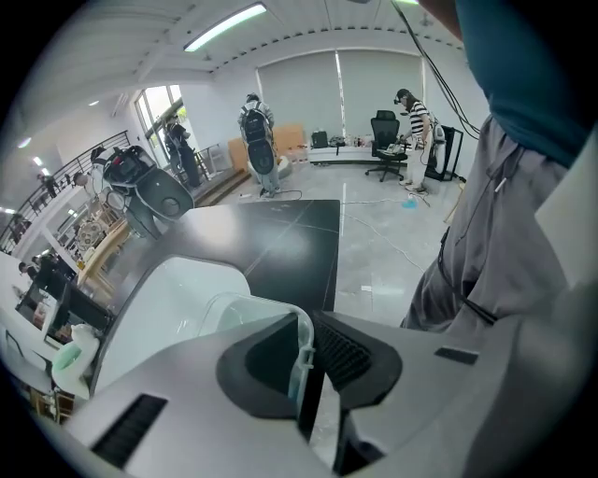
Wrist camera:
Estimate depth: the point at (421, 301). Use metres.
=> 0.301 m.
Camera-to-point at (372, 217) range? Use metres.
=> 1.404 m.
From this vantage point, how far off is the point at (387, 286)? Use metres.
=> 0.851 m.
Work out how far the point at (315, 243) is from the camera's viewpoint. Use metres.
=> 0.197 m.
